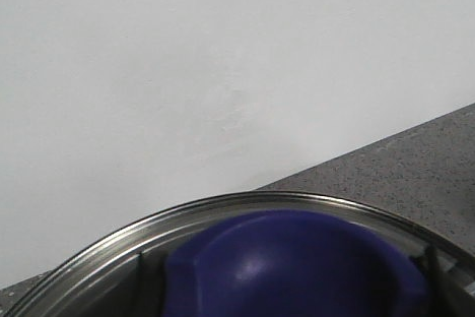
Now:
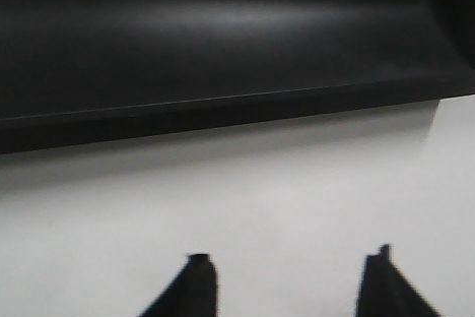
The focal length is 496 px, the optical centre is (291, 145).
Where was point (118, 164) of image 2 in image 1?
out of view
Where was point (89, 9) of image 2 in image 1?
out of view
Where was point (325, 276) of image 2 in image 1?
[196, 79]
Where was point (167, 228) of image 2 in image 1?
out of view
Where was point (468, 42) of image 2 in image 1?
out of view
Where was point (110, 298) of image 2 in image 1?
out of view
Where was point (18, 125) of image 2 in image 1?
out of view
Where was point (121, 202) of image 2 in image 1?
out of view
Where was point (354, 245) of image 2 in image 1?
[236, 34]
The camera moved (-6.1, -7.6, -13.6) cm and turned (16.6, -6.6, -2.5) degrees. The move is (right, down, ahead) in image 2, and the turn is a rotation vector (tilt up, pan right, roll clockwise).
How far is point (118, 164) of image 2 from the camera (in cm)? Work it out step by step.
Match in image 1: out of view, so can't triangulate
Depth by eye ≈ 38.4 cm
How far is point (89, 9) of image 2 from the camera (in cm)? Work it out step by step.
Match in image 1: out of view, so can't triangulate
Depth by eye ≈ 32.2 cm
